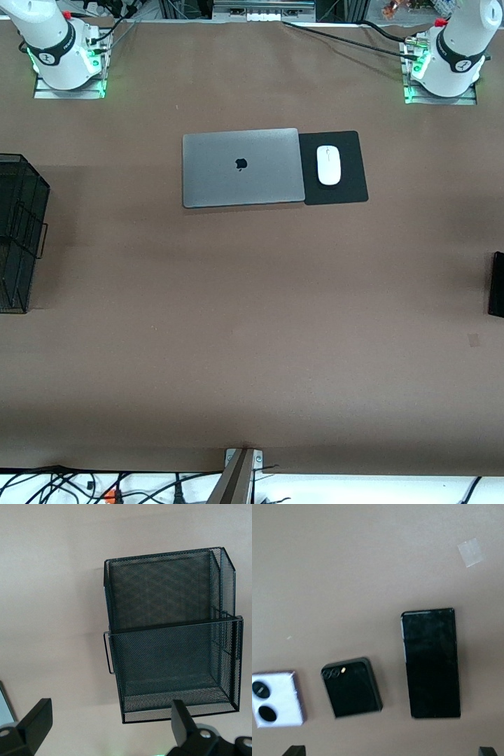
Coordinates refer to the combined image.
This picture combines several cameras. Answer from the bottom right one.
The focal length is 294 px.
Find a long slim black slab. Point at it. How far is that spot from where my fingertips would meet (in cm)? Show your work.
Where the fingertips would meet: pixel (393, 753), depth ~ 16.4 cm
Long slim black slab: pixel (430, 664), depth ~ 39.7 cm
Forward = object depth - fingertip depth = 39.7 - 16.4 = 23.3 cm
Right of the fingertips ~ 3.6 cm
Down from the fingertips ~ -3.2 cm
Total distance = sqrt(forward**2 + right**2 + down**2) = sqrt(23.3**2 + 3.6**2 + (-3.2)**2) = 23.8 cm
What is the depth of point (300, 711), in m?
0.442
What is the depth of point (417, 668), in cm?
40.0
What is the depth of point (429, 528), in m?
0.364
